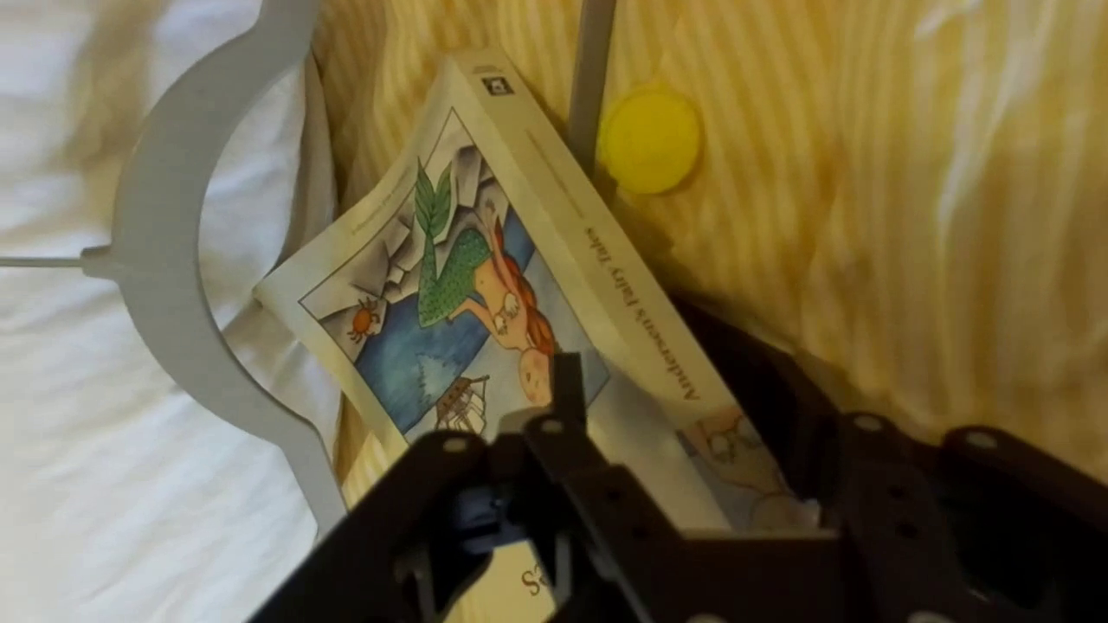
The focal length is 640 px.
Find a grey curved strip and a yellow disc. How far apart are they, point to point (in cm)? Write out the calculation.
Grey curved strip: at (165, 217), depth ≈ 17.2 cm
Yellow disc: at (652, 139), depth ≈ 19.1 cm
Difference in the image plane ≈ 13.7 cm
Depth difference = 19.1 - 17.2 = 1.9 cm
Distance = √(difference in the image plane² + depth difference²) = √(13.7² + 1.9²) = 13.8 cm
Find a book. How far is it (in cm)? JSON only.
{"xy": [589, 234], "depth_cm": 17.3}
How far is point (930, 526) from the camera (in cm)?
9.0
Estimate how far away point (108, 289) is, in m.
0.185
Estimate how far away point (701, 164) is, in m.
0.187
